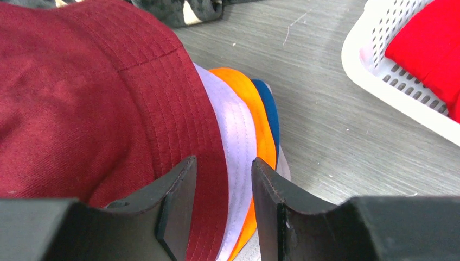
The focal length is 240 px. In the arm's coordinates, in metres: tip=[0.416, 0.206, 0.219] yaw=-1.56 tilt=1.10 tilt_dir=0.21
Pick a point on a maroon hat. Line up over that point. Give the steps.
Maroon hat: pixel (107, 115)
Where the gripper would land: (276, 170)
Offset right in the picture ≈ -0.040 m
Offset up in the picture ≈ 0.020 m
Picture right, in the arm's axes = (cos(yaw), sin(yaw)) = (cos(-1.56), sin(-1.56)) = (0.011, -1.000)
Picture up, in the arm's axes = (-sin(yaw), cos(yaw)) = (1.000, 0.011)
Move = offset right * picture right + offset up * picture up = -0.040 * (0.011, -1.000) + 0.020 * (1.000, 0.011) = (0.020, 0.040) m
New position = tip + move = (0.416, 0.206) + (0.020, 0.040) = (0.436, 0.246) m
Distance to move = sqrt(0.020^2 + 0.040^2) = 0.045 m
Already lined up (within 0.02 m)? 0.045 >= 0.02, so no
